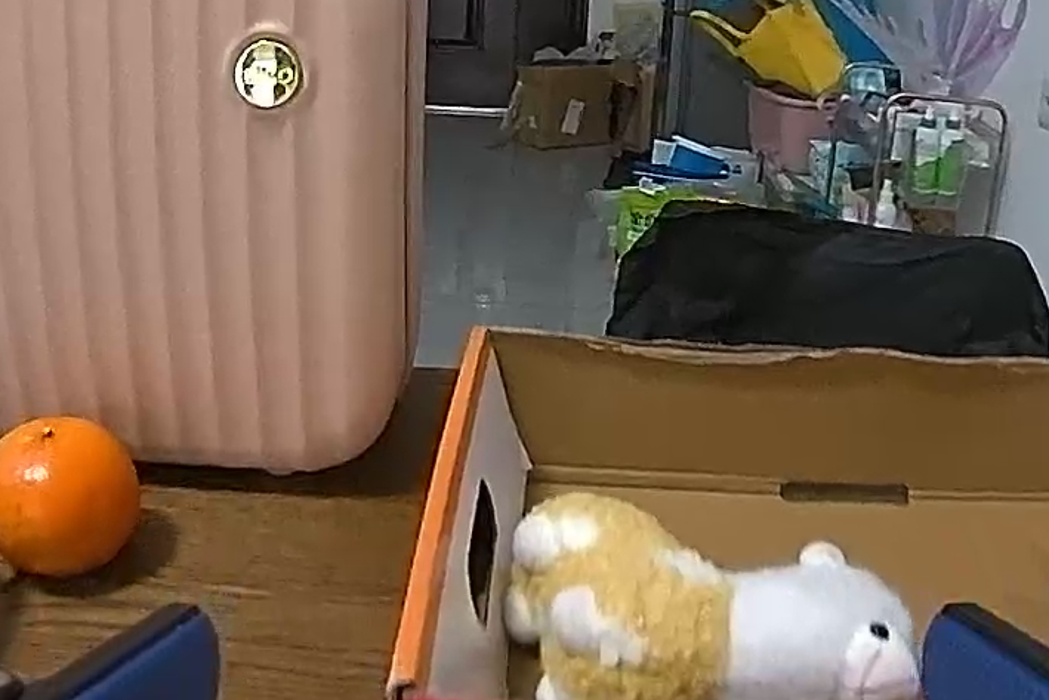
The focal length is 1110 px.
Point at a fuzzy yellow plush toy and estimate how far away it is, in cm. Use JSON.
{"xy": [633, 623], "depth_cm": 29.9}
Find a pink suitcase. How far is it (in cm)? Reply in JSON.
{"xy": [65, 156], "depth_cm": 38.7}
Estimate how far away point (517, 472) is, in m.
0.447
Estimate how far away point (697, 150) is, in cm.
287.5
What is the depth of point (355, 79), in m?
0.386
